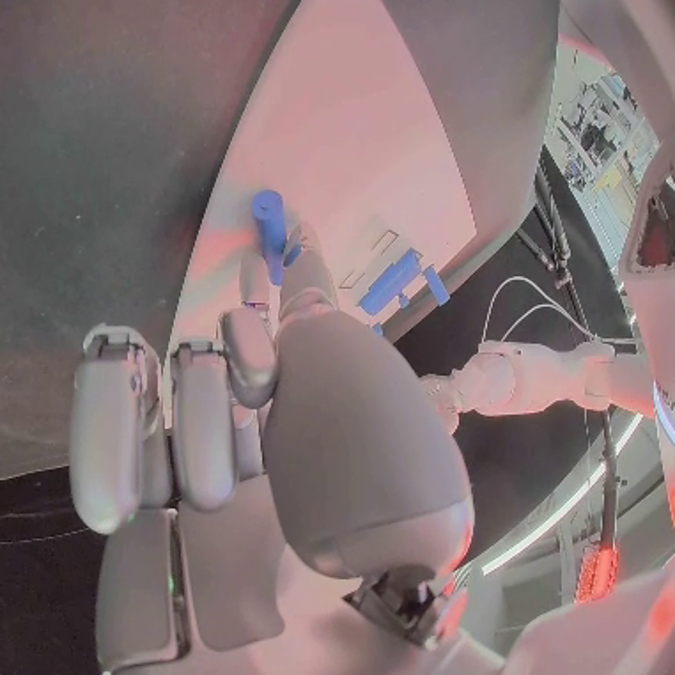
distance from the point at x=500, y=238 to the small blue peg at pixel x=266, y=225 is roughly 0.648m
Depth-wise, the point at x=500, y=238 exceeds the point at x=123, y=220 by 0.463m.
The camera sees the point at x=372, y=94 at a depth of 0.083m.
